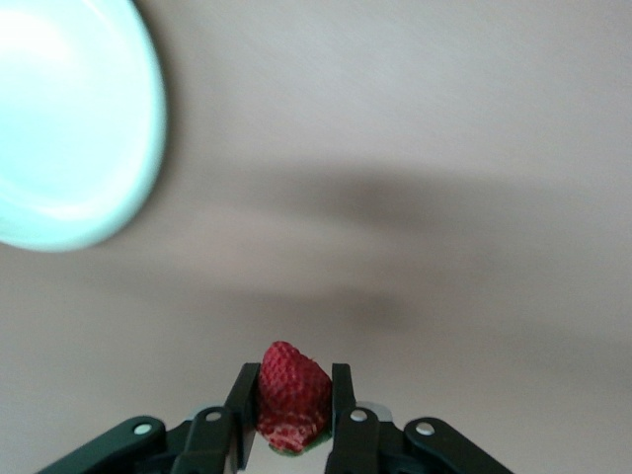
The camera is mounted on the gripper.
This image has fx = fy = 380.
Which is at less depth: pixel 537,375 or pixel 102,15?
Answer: I'd say pixel 102,15.
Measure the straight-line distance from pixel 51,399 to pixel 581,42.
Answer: Best guess: 18.3 inches.
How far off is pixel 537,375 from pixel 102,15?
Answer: Roughly 14.3 inches.
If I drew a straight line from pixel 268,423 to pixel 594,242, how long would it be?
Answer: 8.7 inches or so.
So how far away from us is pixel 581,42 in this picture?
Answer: 8.0 inches, roughly.
